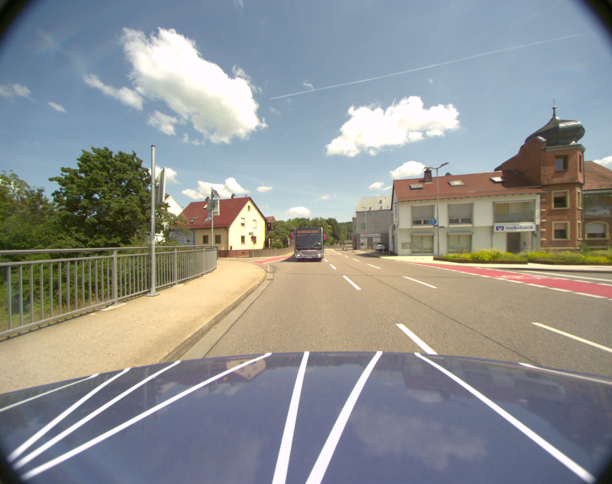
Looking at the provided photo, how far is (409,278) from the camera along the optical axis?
32.4 feet

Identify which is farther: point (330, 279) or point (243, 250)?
point (243, 250)

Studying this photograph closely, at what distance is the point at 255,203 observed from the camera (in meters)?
35.1

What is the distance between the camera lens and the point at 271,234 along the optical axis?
121 ft

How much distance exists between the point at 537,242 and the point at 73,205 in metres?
42.1

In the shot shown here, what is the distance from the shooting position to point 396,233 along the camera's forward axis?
26.5 metres

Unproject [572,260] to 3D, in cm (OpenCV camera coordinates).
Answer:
(1566, 95, 1268)

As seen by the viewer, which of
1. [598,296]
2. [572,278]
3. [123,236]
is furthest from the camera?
[123,236]

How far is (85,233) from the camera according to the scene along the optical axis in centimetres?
1878

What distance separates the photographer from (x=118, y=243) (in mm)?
19816

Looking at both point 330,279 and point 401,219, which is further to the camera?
point 401,219

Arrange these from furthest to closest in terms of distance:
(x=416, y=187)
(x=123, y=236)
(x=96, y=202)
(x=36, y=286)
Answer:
(x=416, y=187)
(x=123, y=236)
(x=96, y=202)
(x=36, y=286)

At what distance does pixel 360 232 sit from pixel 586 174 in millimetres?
30746

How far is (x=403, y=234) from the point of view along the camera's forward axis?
23603 millimetres

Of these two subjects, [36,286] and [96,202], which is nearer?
[36,286]

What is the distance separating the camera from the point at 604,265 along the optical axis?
40.1ft

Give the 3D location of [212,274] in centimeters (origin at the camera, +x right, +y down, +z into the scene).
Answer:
(-474, 148, 1078)

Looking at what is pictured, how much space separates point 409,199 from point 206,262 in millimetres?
20999

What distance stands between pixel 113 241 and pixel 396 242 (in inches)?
1140

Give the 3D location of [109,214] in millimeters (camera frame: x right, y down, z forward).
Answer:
(-17203, -2584, 18707)

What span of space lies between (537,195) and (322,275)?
2301 centimetres

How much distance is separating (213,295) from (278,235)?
96.7ft

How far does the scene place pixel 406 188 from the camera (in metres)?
25.2
